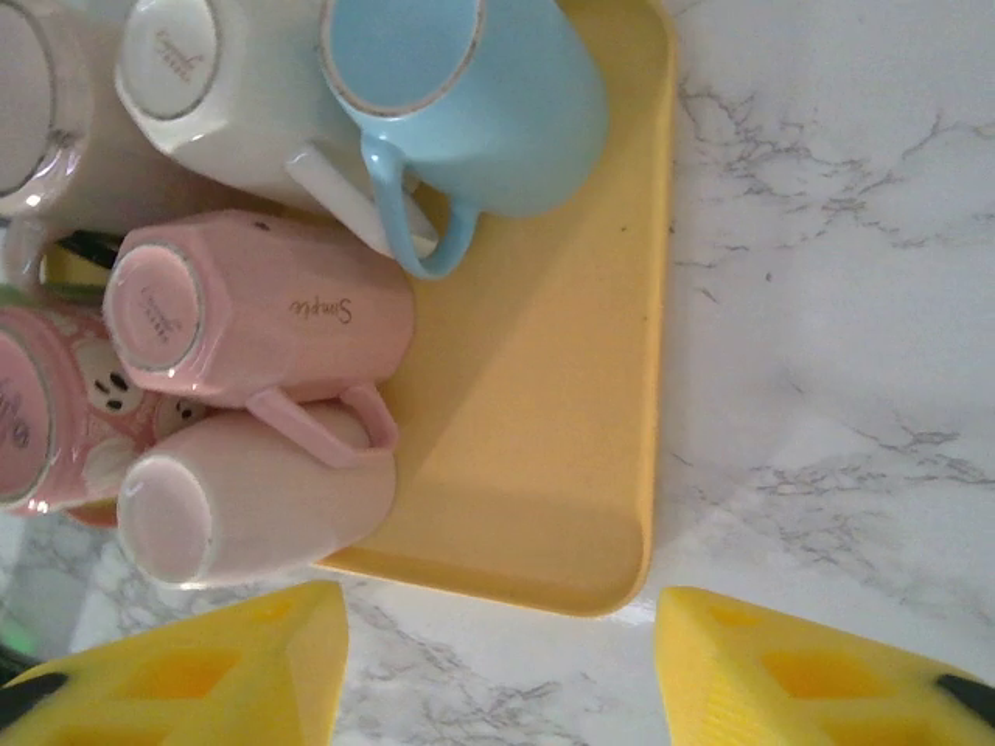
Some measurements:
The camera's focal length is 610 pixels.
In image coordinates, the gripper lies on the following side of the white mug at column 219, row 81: right.
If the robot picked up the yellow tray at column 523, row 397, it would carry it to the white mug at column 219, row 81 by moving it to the left in the frame.
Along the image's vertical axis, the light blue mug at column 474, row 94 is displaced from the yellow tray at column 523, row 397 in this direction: up.
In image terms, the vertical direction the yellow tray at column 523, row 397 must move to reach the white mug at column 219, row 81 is up.
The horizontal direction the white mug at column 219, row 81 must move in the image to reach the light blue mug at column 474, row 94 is right.
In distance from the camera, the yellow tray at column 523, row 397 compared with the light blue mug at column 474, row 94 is farther.
